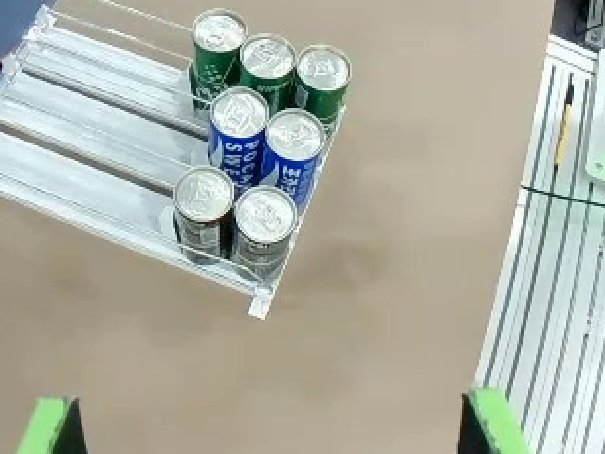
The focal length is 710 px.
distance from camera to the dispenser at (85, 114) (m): 0.733
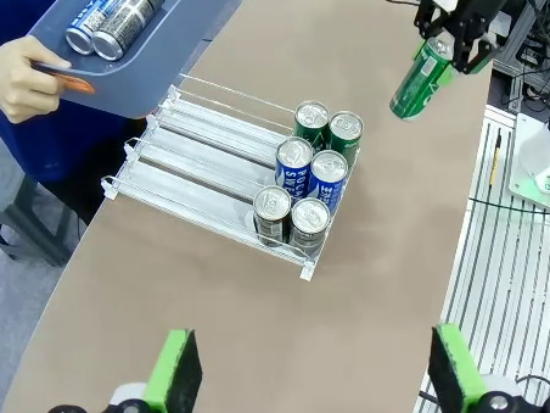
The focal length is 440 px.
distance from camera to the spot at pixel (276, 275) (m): 0.679
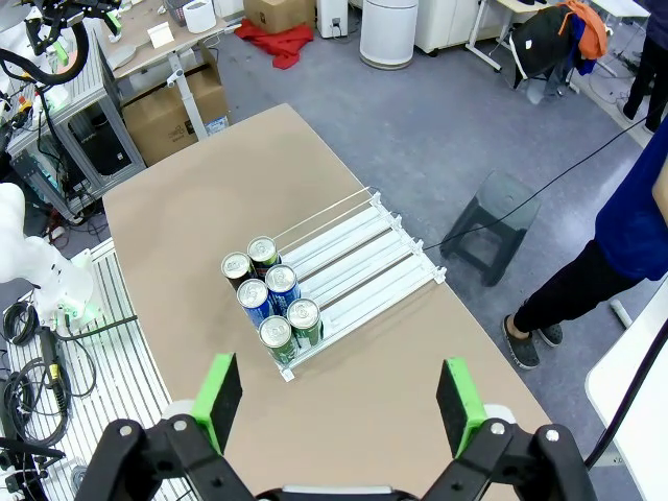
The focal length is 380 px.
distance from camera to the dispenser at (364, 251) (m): 0.790
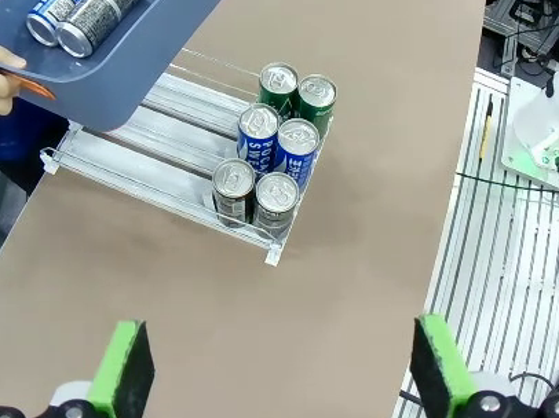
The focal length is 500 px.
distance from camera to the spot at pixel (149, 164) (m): 0.717
